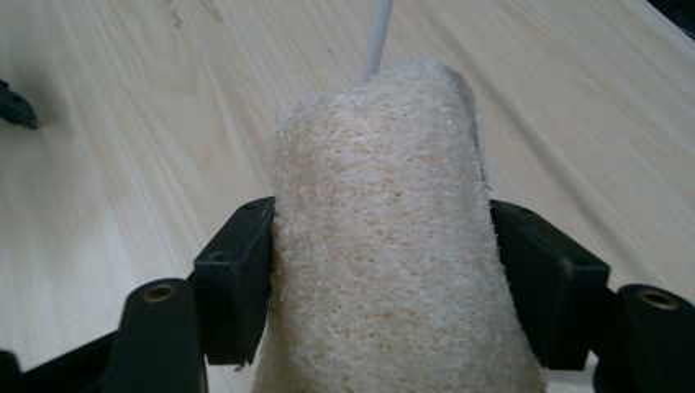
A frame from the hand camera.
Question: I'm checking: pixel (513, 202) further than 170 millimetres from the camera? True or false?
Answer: true

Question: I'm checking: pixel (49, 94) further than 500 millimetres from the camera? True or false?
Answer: false

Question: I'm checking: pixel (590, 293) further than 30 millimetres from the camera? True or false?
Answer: true

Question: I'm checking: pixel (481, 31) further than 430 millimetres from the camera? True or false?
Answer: false

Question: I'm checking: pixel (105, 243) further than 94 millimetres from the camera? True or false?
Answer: true

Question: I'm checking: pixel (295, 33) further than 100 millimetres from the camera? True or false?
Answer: true

